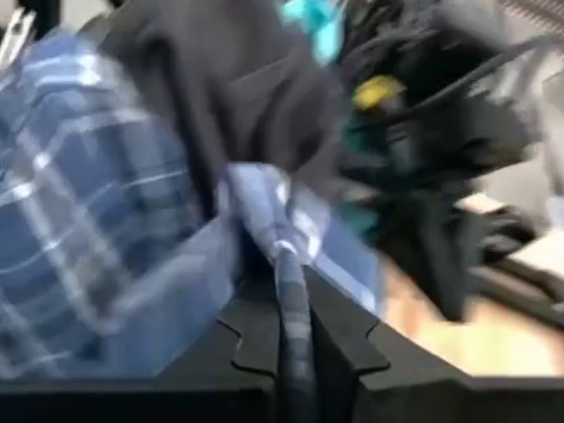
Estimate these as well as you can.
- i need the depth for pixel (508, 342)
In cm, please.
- 55.4 cm
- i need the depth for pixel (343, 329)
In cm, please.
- 7.2 cm
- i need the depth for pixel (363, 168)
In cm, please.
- 31.2 cm
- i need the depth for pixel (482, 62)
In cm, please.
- 33.0 cm
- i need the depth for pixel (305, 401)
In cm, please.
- 7.2 cm
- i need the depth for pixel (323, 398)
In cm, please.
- 7.3 cm
